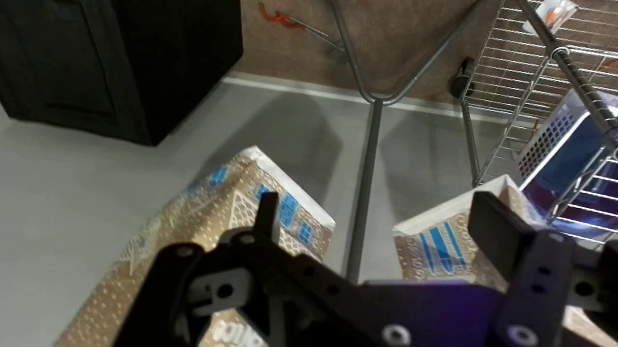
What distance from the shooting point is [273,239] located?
126 millimetres

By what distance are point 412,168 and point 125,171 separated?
3.113ft

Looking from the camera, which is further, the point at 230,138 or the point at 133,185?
the point at 230,138

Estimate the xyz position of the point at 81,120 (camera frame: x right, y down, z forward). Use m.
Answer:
(-0.694, -0.163, 1.072)

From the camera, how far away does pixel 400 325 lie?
2.85 inches

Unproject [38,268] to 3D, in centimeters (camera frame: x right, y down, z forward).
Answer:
(-65.9, 22.8, 85.8)

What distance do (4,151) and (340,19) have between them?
122.1cm

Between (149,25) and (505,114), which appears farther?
(505,114)

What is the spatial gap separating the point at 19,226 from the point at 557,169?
1.305 m

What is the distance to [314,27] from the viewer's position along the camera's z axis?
4.771 feet

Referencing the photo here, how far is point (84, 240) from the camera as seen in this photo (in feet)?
3.042

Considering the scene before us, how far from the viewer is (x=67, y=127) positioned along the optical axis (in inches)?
43.18

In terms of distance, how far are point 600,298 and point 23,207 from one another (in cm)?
126.3

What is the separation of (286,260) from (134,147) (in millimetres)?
1290

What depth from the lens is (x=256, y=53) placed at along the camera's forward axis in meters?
1.598

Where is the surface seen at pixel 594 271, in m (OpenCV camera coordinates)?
(0.089, 0.031, 0.111)

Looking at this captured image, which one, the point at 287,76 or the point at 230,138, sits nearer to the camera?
the point at 230,138

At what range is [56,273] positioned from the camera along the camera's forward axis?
2.789ft

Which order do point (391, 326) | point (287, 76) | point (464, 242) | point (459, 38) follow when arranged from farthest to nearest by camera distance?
point (287, 76) → point (459, 38) → point (464, 242) → point (391, 326)

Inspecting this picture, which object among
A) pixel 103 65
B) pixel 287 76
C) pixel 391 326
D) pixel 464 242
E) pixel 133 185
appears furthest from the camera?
pixel 287 76

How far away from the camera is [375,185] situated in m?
1.146

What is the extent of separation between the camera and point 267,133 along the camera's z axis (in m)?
1.348

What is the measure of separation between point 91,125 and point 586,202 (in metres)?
1.286
